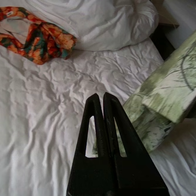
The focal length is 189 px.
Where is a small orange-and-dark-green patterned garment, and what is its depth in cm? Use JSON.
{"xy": [30, 33], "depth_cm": 85.9}
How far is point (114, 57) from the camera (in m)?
1.060
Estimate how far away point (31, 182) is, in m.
0.581
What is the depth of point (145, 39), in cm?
123.7
